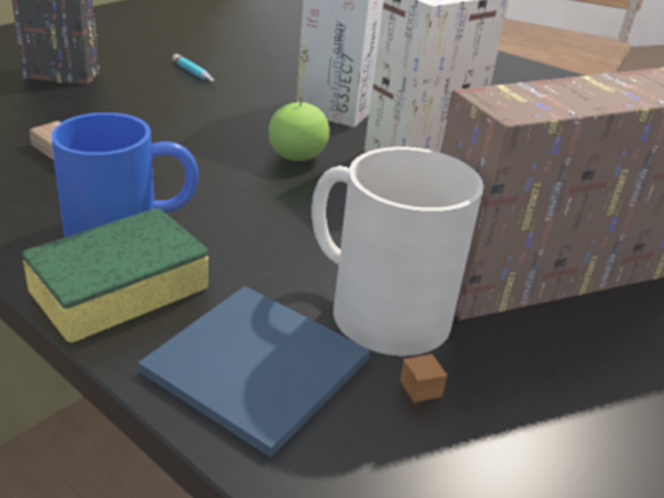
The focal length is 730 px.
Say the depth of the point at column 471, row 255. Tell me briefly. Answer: 20 inches.
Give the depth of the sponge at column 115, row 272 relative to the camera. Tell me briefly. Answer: Maybe 19 inches.
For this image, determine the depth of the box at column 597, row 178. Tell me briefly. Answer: Estimated at 20 inches.
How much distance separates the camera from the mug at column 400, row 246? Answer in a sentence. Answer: It's 18 inches away.
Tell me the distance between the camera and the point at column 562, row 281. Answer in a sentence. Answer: It's about 22 inches away.
